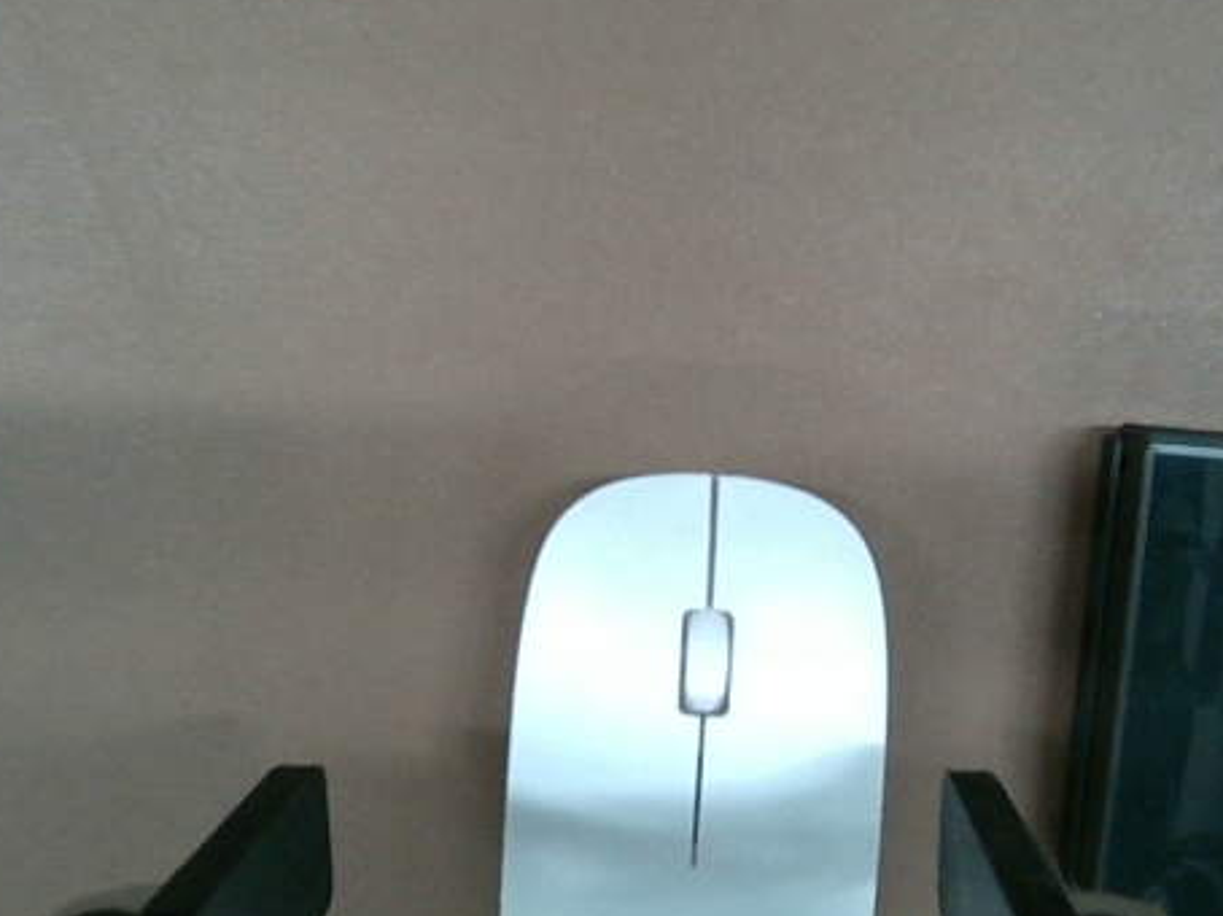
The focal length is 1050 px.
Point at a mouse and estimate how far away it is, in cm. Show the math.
Location: (693, 731)
Edges: (504, 771), (881, 788)
Apparent size = √((881 - 504)² + (788 - 771)²) = 377 px
True size ≈ 5.5 cm
Distance from the camera = focal length · true size / apparent size = 1050 · 5.5 / 377 = 15.3 cm
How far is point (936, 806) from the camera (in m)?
0.177
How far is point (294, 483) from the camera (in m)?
0.171
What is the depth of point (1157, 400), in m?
0.173
